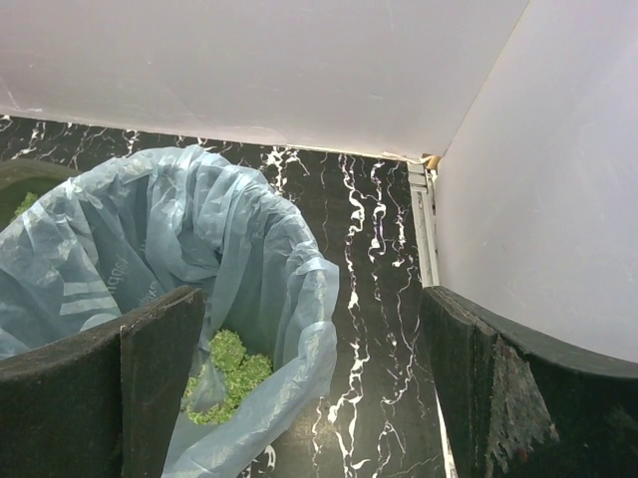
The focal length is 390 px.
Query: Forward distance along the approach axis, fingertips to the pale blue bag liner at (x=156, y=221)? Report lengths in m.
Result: Roughly 0.145 m ahead of the tips.
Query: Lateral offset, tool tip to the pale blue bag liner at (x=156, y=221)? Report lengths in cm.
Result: Close to 12.8 cm to the left.
